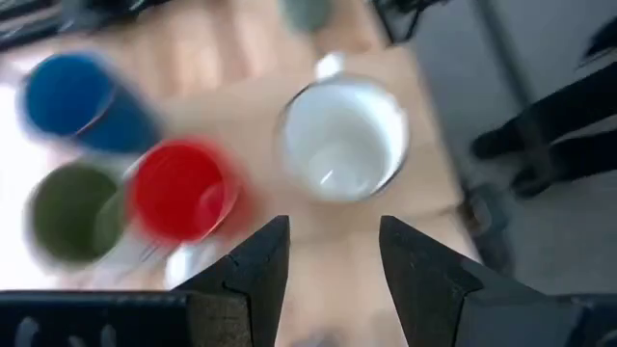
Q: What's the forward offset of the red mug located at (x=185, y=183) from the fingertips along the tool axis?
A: 14.8 cm.
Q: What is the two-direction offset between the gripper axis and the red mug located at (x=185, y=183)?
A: Left 11.6 cm and down 4.0 cm.
